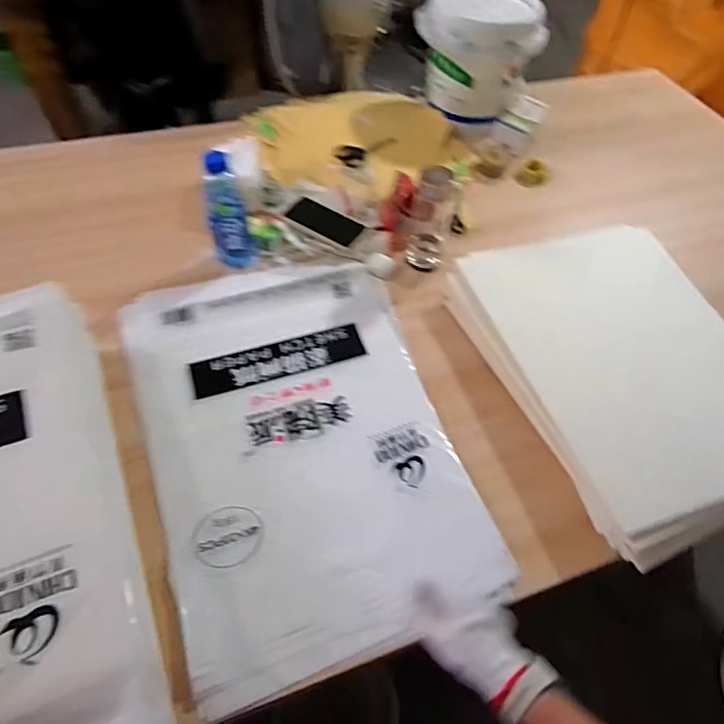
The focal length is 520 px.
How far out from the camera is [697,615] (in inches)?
50.46

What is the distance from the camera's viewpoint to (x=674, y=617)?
1.300m

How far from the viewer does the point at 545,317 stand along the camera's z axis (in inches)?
40.78

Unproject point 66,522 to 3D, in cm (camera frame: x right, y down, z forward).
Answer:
(-30.9, 16.8, 55.9)

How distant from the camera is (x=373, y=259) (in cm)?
96.6

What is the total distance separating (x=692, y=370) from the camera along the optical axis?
0.873 m

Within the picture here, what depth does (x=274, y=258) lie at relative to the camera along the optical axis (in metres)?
0.966

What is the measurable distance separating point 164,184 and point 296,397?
22.69 inches

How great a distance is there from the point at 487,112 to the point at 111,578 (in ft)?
3.805

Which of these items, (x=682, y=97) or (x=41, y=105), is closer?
(x=682, y=97)

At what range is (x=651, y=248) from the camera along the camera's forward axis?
921 mm

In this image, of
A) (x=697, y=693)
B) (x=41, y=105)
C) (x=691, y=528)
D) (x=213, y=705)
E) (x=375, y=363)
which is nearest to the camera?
(x=213, y=705)

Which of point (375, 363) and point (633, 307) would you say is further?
point (633, 307)

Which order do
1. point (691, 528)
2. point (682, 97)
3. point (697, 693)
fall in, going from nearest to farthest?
point (691, 528)
point (697, 693)
point (682, 97)

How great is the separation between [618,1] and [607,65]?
198mm

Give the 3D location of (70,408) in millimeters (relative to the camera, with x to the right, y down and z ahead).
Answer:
(-343, 56, 630)

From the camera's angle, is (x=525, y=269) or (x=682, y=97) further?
(x=682, y=97)

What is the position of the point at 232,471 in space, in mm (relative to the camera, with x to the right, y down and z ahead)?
(-177, 151, 726)

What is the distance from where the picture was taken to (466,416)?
0.784 metres

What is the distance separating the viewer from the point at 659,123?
1460 millimetres

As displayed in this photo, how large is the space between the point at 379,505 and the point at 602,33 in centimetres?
205.9

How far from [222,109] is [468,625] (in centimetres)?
178.6

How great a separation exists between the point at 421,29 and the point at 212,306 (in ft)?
2.593
